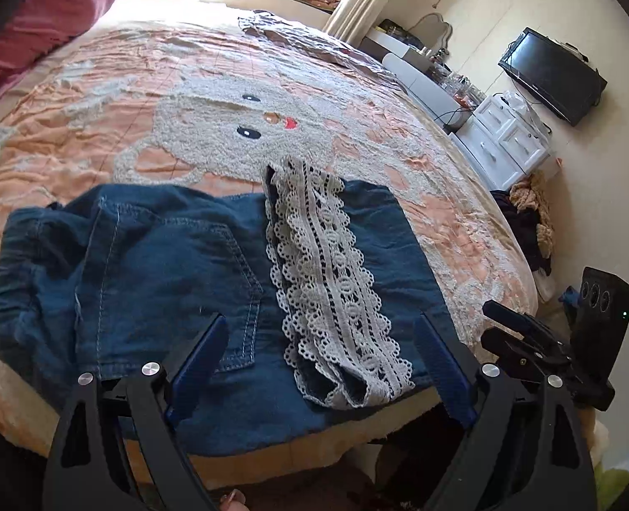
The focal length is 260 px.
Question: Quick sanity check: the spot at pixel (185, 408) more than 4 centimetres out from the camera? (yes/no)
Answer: Yes

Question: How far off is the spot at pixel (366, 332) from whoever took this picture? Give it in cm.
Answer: 17.5 centimetres

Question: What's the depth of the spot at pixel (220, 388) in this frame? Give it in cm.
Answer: 11.6 centimetres

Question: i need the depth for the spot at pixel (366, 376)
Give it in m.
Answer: 0.142 metres

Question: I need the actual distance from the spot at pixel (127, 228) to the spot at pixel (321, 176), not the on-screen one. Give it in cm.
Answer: 17.2 centimetres

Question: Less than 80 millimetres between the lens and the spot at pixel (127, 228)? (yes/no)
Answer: No

